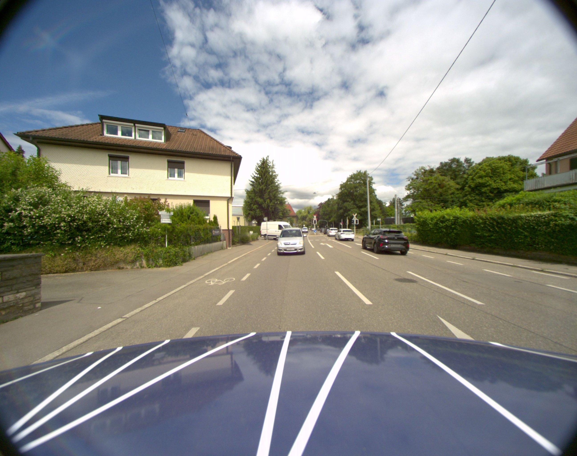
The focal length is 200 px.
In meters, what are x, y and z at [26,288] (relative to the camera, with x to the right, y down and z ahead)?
(-4.95, 1.10, 3.81)

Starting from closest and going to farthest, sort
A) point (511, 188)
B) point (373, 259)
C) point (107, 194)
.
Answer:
1. point (373, 259)
2. point (107, 194)
3. point (511, 188)

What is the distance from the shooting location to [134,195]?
13.9 meters

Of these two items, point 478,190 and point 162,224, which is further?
point 478,190

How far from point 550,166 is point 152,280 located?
2907cm

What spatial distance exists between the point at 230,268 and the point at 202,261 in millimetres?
2123

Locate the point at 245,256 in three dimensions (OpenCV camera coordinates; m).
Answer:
(-2.73, 1.64, 12.56)

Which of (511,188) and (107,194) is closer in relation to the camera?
(107,194)

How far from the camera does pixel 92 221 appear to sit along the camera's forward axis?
6893mm

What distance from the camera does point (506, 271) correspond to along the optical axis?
25.7ft

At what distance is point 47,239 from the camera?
670 cm

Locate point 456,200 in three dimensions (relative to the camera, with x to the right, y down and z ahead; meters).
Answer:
(41.94, -7.62, 51.03)

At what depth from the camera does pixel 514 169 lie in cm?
4271

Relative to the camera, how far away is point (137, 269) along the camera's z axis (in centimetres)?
774

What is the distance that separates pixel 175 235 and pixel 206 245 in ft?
9.88

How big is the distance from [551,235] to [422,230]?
27.4 ft

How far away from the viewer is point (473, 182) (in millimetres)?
45553

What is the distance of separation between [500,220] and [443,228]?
3914 mm

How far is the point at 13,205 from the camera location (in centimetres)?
630

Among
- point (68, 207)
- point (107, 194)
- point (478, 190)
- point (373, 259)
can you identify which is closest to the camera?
point (68, 207)

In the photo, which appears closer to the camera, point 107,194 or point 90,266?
point 90,266

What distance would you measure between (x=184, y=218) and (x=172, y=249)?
2.16 metres

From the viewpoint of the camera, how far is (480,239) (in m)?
11.6
